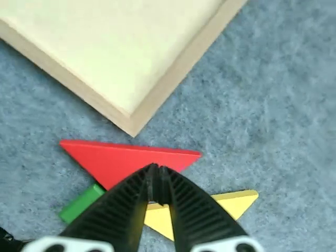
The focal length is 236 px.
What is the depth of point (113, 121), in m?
0.159
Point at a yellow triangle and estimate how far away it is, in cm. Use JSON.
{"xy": [233, 204], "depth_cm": 17.5}
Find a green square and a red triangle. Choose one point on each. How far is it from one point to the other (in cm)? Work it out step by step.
Green square: at (79, 206), depth ~ 17.0 cm
Red triangle: at (121, 158), depth ~ 16.1 cm
Offset across the image ~ 4.8 cm
Depth offset = 17.0 - 16.1 = 0.9 cm
Straight-line distance = sqrt(offset across the image**2 + depth offset**2) = sqrt(4.8**2 + 0.9**2) = 4.9 cm
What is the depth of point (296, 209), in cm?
19.0
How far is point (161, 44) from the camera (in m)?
0.148
